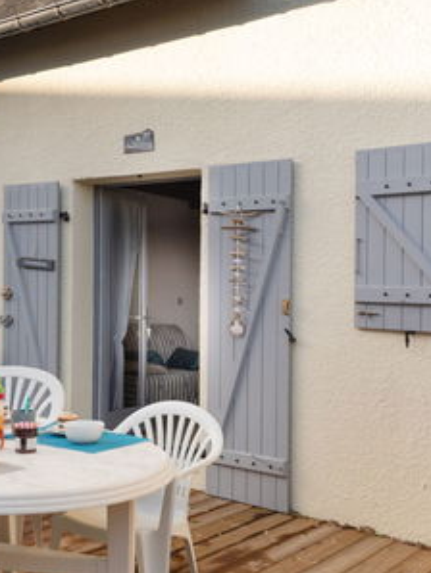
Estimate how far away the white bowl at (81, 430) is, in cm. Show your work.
Edges: (63, 430), (105, 430)
Real size ≈ 14.8 cm
Size in pixels = 105 - 63 = 42 px
Focal length ≈ 710 px
Depth = focal length · real size / size in pixels = 710 · 14.8 / 42 = 250.2 cm
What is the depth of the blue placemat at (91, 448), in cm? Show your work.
Edges: (38, 443), (146, 440)
Real size ≈ 38.9 cm
Size in pixels = √((146 - 38)² + (443 - 440)²) = 108 px
Depth = focal length · real size / size in pixels = 710 · 38.9 / 108 = 255.7 cm
